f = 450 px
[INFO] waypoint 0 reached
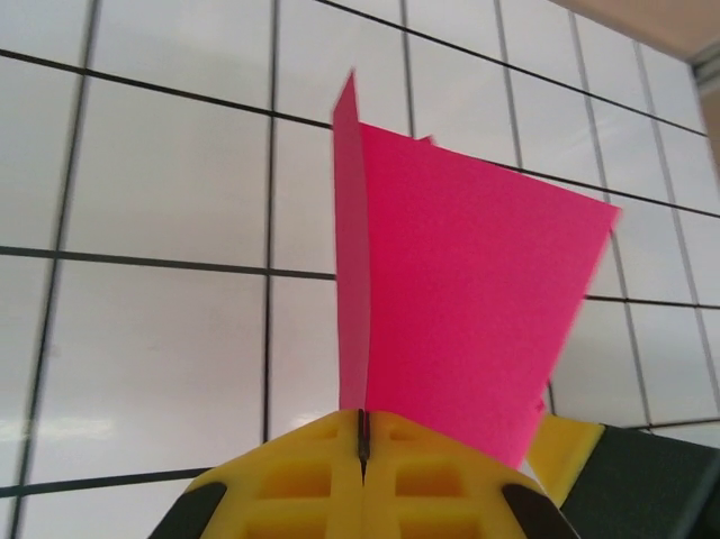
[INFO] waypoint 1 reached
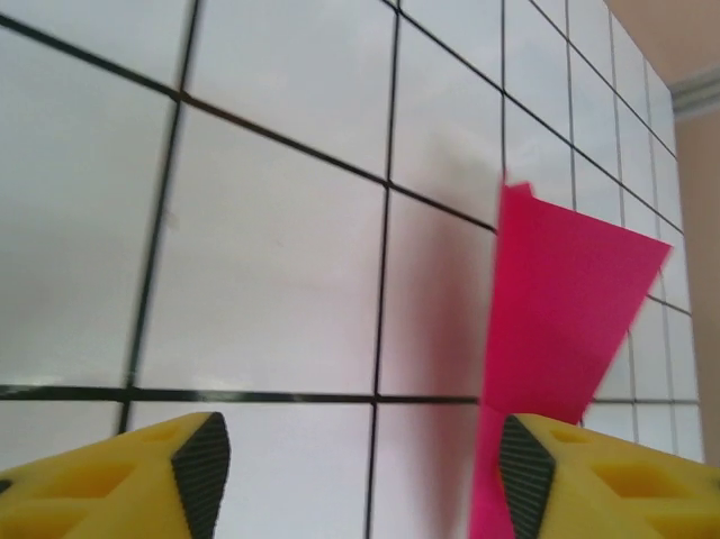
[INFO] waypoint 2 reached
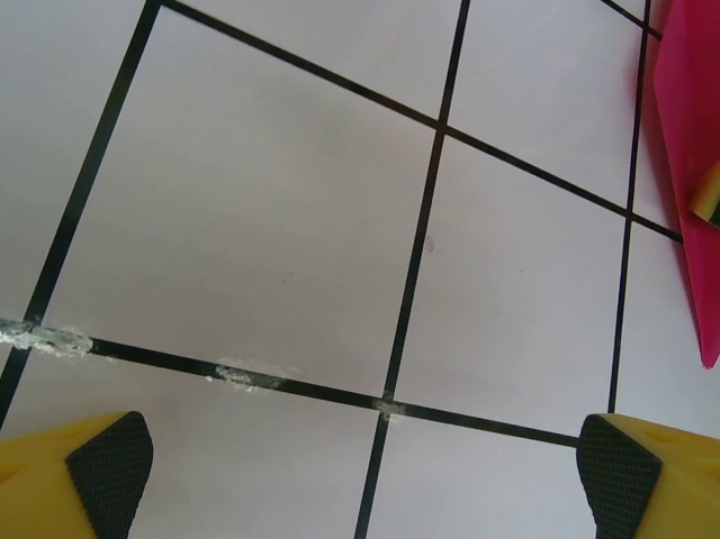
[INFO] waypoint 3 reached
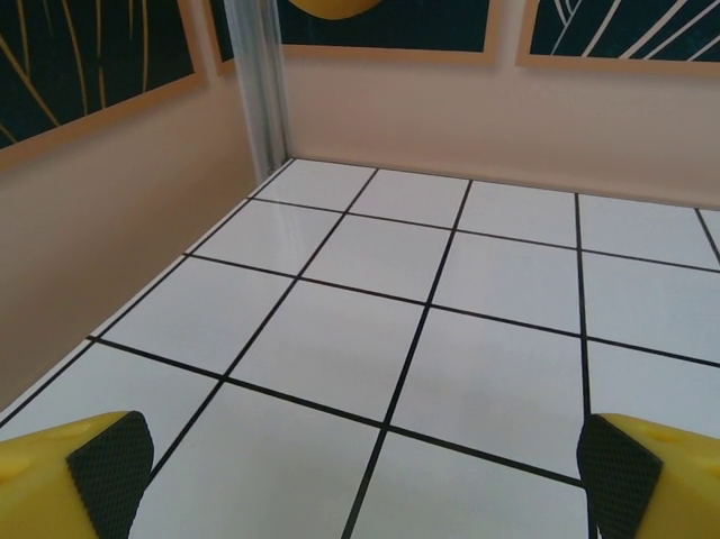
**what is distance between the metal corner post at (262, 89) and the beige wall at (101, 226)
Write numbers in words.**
Two hundred forty millimetres

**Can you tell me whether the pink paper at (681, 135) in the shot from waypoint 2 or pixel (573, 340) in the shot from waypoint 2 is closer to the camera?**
Pixel (573, 340) in the shot from waypoint 2

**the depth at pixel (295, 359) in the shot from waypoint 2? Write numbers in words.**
One hundred thirty-one millimetres

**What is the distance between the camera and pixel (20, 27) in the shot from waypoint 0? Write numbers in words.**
Two hundred twenty-two millimetres

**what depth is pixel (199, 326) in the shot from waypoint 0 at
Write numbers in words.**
Two hundred twenty-three millimetres

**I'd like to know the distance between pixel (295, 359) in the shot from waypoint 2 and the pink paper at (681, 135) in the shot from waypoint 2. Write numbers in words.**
Two hundred nine millimetres

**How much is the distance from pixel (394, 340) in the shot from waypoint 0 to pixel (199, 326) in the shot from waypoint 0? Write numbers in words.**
One hundred forty-three millimetres

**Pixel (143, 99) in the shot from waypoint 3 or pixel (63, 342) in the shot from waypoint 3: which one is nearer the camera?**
Pixel (63, 342) in the shot from waypoint 3

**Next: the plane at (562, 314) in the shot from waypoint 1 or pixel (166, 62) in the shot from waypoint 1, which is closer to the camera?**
Pixel (166, 62) in the shot from waypoint 1

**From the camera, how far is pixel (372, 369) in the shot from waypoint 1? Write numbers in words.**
One hundred ninety-four millimetres

